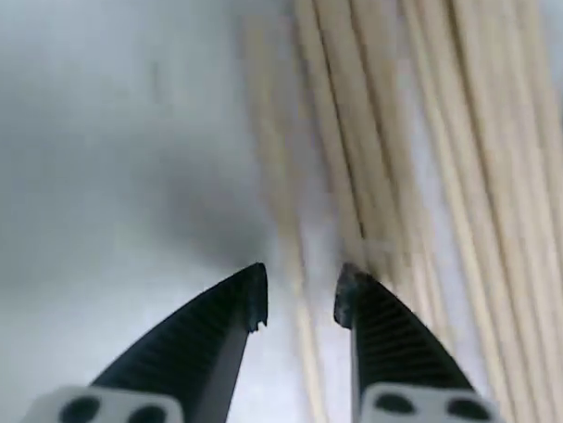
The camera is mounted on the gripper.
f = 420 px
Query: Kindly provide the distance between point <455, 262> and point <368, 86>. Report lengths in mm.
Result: 59 mm.
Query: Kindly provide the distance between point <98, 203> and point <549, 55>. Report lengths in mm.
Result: 133 mm.
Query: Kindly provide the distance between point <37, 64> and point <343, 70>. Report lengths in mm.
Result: 79 mm.
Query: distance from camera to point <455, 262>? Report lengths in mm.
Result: 126 mm.
